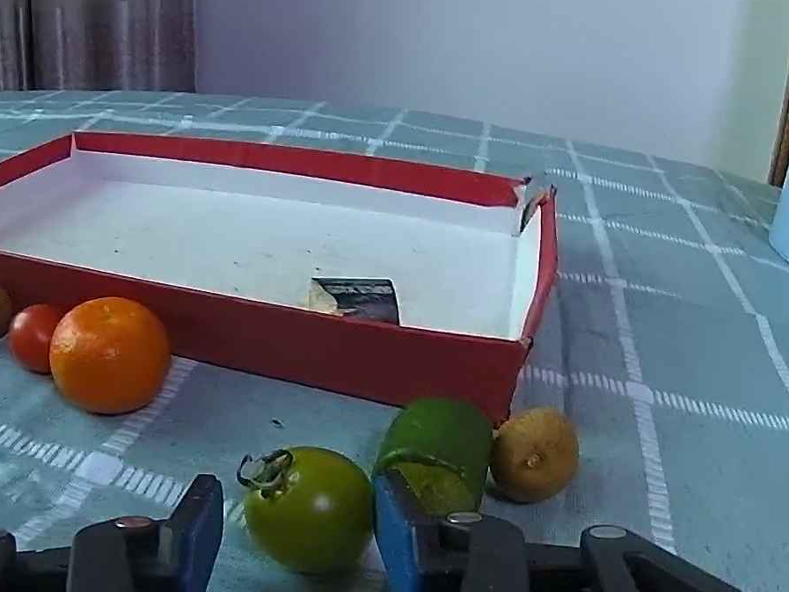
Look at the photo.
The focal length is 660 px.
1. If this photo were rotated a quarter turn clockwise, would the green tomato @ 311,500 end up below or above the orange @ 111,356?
Below.
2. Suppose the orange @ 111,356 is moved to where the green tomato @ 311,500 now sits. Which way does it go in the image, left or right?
Right.
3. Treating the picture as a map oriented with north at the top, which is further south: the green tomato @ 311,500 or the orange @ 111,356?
The green tomato.
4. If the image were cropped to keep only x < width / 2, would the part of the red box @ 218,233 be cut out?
No.
